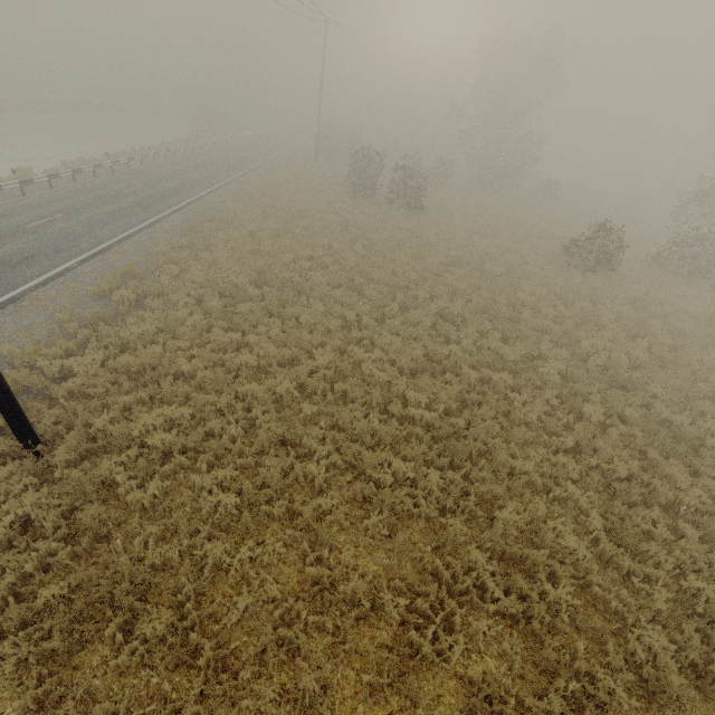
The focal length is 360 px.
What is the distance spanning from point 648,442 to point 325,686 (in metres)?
9.46

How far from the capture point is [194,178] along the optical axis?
1059 inches

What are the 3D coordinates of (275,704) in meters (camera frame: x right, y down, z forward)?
(-1.07, 4.51, 4.65)

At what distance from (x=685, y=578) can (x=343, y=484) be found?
6650mm

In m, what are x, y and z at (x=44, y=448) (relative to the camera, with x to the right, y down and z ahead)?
(-6.28, 1.82, 7.16)

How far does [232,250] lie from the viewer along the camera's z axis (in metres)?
16.7

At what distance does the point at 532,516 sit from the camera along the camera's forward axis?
7.32m

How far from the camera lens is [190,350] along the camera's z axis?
10.1 m

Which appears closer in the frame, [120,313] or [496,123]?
[120,313]

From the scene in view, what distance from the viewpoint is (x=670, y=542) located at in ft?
24.3

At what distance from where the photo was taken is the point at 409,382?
10320mm

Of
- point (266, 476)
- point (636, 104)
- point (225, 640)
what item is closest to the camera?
point (225, 640)

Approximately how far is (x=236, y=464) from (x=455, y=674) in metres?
5.27

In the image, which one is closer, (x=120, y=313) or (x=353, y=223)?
(x=120, y=313)

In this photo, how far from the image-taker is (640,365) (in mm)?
12859

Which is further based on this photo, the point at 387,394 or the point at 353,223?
the point at 353,223

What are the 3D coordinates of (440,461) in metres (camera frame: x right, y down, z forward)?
(1.86, 2.34, 8.00)

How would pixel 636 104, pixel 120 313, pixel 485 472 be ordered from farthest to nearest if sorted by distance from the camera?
1. pixel 636 104
2. pixel 120 313
3. pixel 485 472

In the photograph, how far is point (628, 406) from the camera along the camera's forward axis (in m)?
11.0
